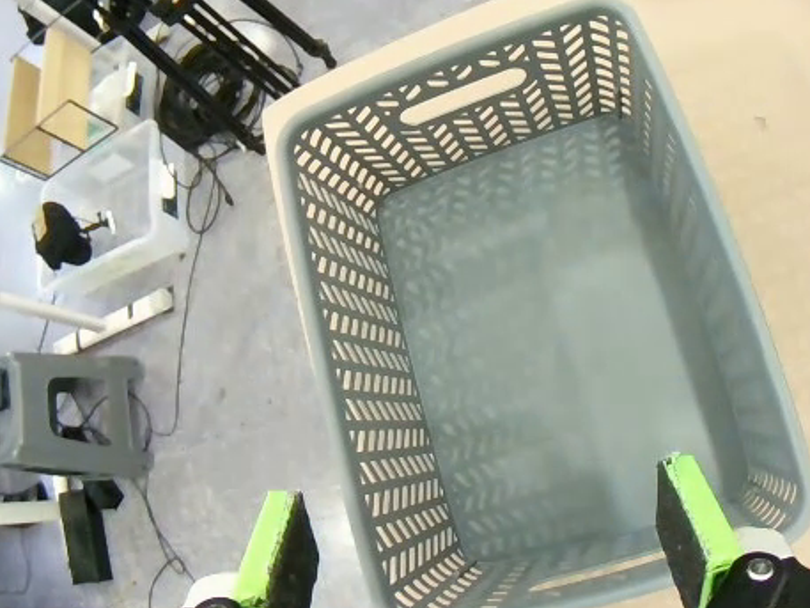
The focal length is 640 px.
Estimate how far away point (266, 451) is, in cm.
144.4
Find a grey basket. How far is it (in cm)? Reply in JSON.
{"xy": [534, 321], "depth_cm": 43.2}
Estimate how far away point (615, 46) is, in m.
0.361
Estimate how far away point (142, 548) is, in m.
1.502
